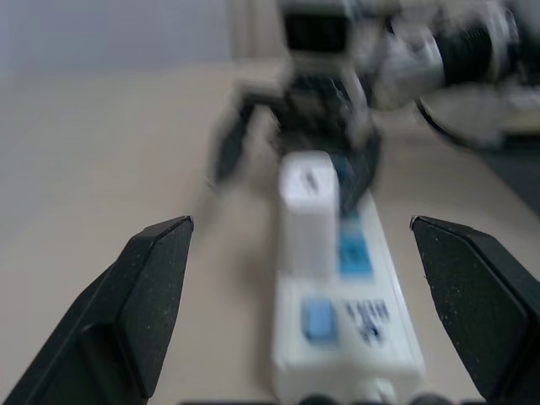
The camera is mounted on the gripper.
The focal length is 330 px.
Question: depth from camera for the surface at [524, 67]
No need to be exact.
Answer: 27 cm

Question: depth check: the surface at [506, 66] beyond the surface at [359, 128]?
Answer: yes

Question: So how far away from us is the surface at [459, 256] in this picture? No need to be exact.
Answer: 8 cm

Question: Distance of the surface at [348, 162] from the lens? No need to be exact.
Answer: 21 cm

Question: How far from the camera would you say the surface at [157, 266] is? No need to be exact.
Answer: 8 cm

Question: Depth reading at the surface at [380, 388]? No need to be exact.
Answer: 14 cm

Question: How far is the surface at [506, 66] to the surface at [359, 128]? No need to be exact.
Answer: 15 cm

